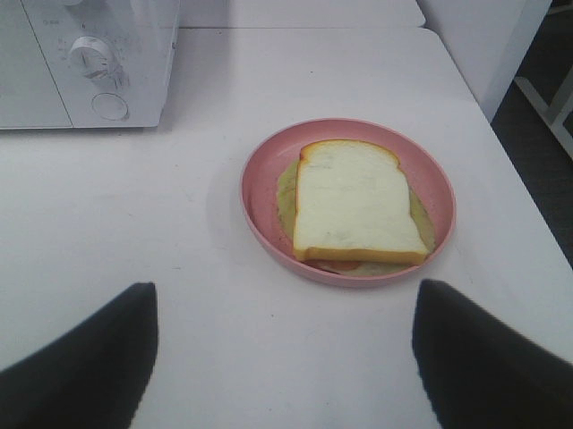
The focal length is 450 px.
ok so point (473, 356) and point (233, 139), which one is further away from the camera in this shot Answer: Point (233, 139) sits farther back.
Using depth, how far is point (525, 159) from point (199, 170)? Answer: About 57.0 inches apart.
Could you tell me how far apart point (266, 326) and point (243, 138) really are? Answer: The distance is about 9.3 inches.
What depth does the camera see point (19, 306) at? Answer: I'd say 14.9 inches.
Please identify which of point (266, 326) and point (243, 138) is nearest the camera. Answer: Closer: point (266, 326)
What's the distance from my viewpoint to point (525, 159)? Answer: About 62.5 inches from the camera.
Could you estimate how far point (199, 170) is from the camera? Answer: The camera is 19.3 inches from point (199, 170).
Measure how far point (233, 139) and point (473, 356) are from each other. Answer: About 17.9 inches.
